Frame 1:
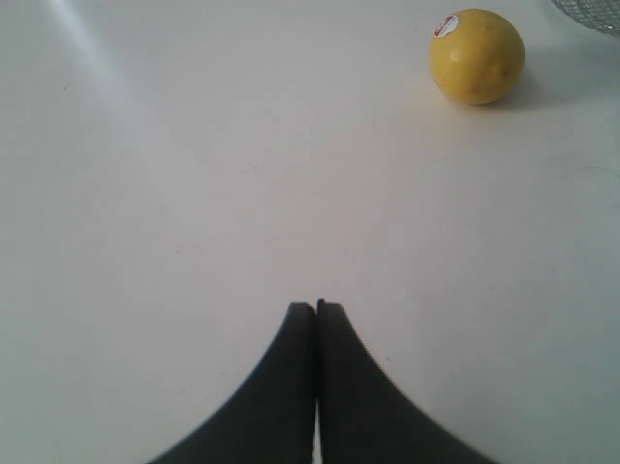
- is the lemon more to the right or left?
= right
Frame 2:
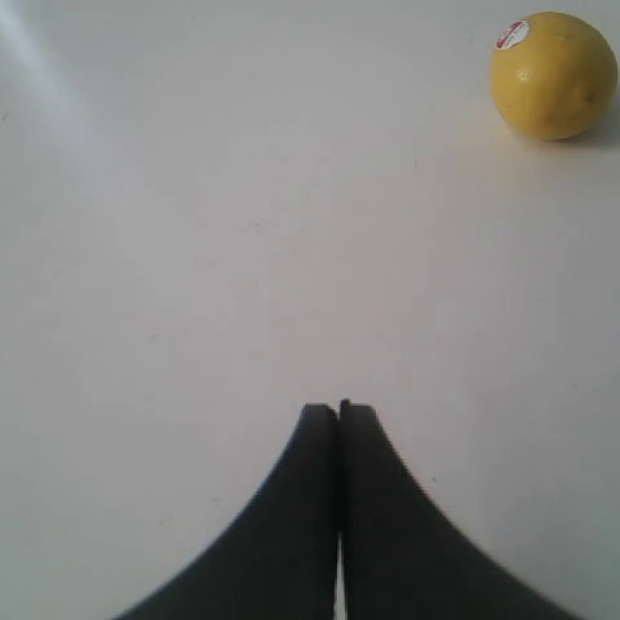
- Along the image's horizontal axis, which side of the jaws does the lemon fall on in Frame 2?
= right
